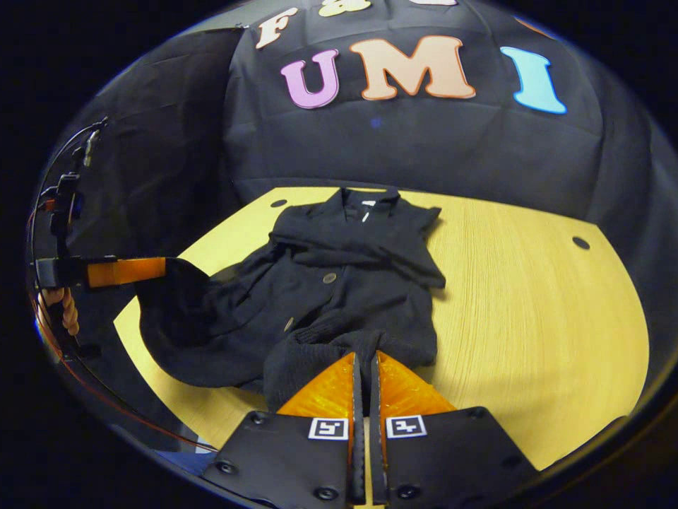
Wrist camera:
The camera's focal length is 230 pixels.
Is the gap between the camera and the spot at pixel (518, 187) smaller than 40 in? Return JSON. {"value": true}
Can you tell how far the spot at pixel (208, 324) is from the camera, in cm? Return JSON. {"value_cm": 27.0}
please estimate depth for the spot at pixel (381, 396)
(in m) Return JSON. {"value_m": 0.085}
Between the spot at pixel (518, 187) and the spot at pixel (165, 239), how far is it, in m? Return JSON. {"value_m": 1.330}
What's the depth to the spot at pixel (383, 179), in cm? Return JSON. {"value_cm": 77.9}
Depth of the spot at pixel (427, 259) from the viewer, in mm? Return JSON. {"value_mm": 304}
